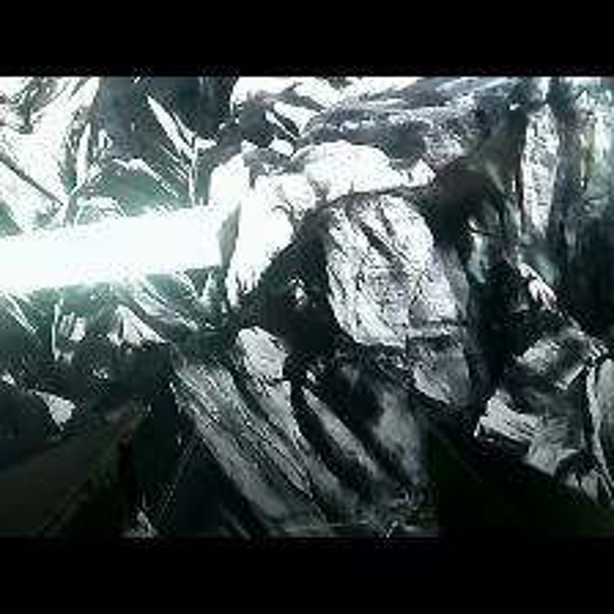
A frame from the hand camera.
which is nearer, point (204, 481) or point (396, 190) point (396, 190)
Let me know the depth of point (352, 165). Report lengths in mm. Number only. 308
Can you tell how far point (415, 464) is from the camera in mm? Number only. 364
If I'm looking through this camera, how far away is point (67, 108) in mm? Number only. 316
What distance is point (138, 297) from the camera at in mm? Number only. 349
